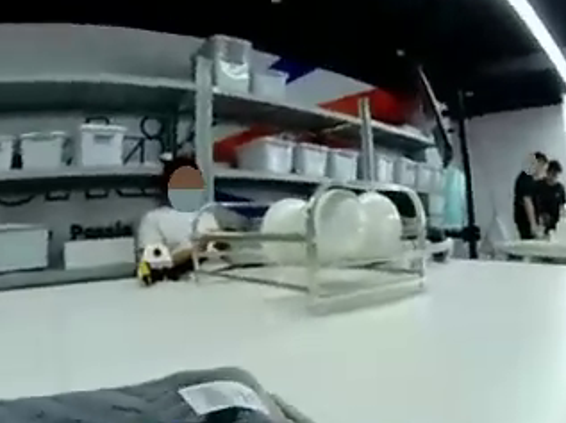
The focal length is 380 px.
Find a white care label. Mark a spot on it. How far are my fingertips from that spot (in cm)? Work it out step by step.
Where the fingertips would meet: at (296, 420), depth: about 12.8 cm
White care label: at (204, 398), depth: about 19.0 cm
Forward = object depth - fingertip depth = 19.0 - 12.8 = 6.2 cm
Right of the fingertips: about -4.3 cm
Down from the fingertips: about 1.5 cm
Straight-line distance = sqrt(forward^2 + right^2 + down^2) = sqrt(6.2^2 + (-4.3)^2 + 1.5^2) = 7.7 cm
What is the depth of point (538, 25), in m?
2.15
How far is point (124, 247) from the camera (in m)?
2.20
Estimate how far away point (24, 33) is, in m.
2.01
